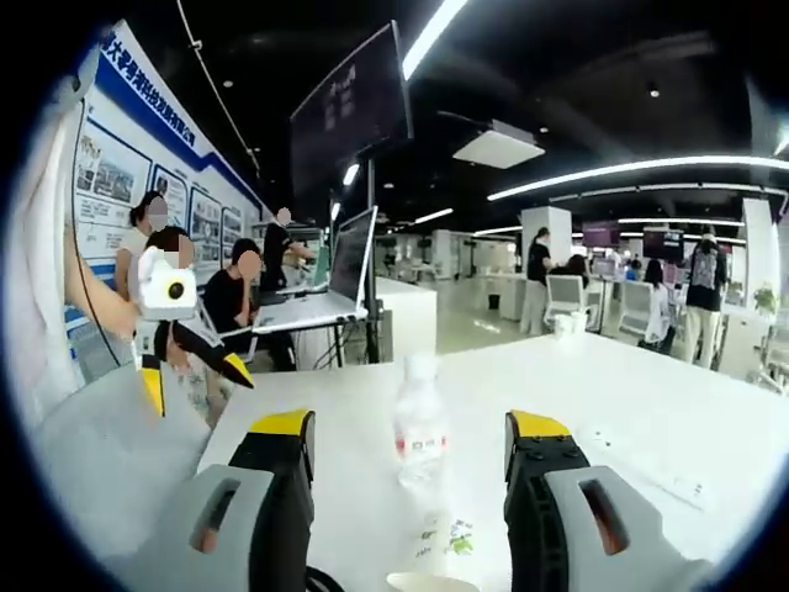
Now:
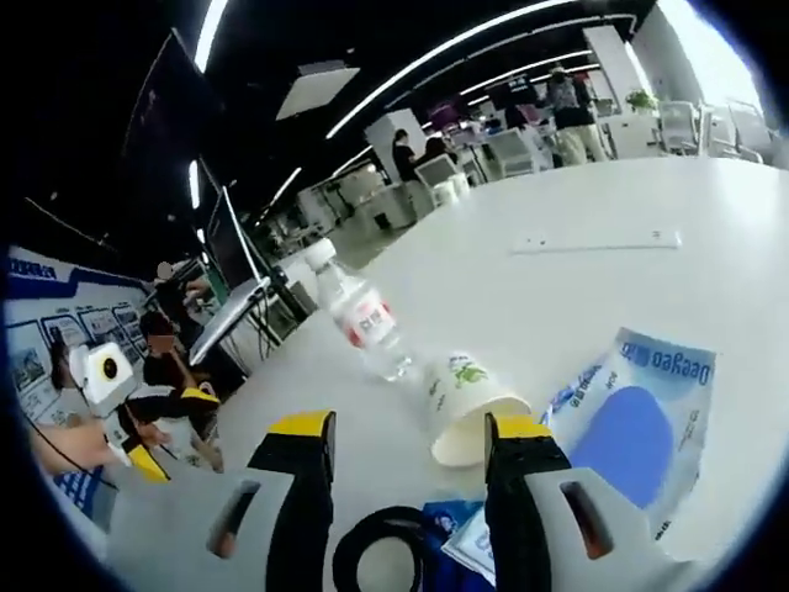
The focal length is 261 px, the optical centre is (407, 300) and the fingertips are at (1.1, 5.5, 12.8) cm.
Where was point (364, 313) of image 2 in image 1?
[422, 437]
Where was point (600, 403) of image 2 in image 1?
out of view
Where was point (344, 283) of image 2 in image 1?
[423, 404]
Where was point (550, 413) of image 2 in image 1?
out of view
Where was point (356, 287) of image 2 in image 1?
[431, 415]
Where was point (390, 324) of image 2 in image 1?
[436, 455]
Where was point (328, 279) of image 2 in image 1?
[413, 389]
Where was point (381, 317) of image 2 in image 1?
[434, 447]
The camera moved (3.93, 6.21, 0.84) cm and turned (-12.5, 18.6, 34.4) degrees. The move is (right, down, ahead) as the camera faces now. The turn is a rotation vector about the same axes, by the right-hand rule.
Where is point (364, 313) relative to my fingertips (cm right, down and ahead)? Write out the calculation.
In image 1: (422, 437)
Lens distortion: too large to triangulate
Estimated depth ~ 25.2 cm
Right of the camera = (x - centre x) * depth / focal length = (364 - 407) * 25.2 / 261 = -4.2 cm
Down from the camera = (y - centre y) * depth / focal length = (313 - 300) * 25.2 / 261 = 1.3 cm
Offset = (right, down, depth) - fingertips = (-4.2, 1.3, 25.2) - (1.1, 5.5, 12.8) = (-5.3, -4.2, 12.4) cm
Between the fingers? no
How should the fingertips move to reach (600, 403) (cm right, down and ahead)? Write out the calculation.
In image 1: out of view, so can't triangulate
Estimated depth ~ 13.5 cm
Right of the camera ~ 13.5 cm
Down from the camera ~ 7.3 cm
Offset = (right, down, depth) - fingertips = (13.5, 7.3, 13.5) - (1.1, 5.5, 12.8) = (12.4, 1.8, 0.7) cm
Between the fingers? no
